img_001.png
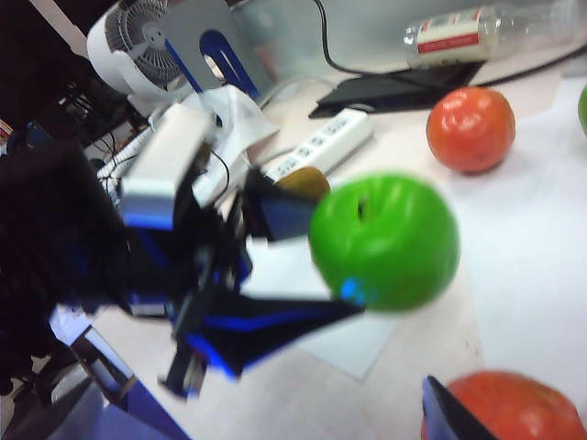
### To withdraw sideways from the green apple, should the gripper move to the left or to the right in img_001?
left

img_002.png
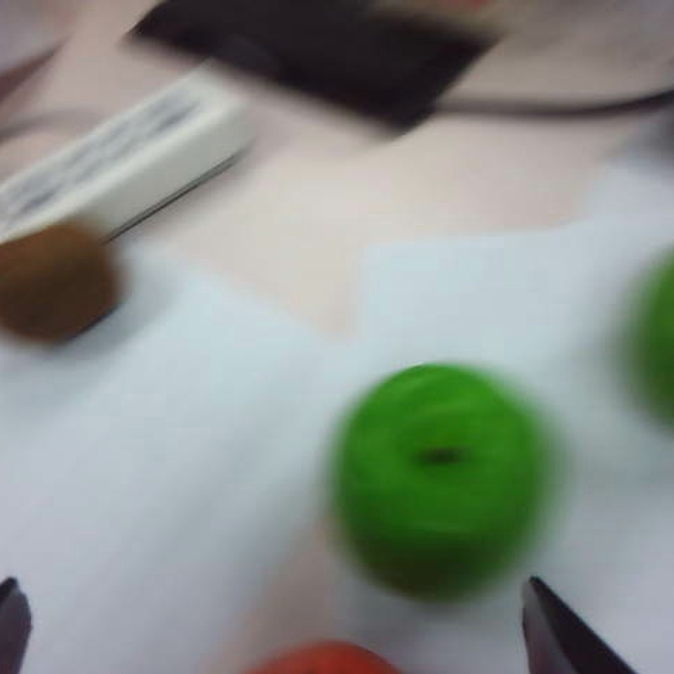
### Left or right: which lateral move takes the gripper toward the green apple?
right

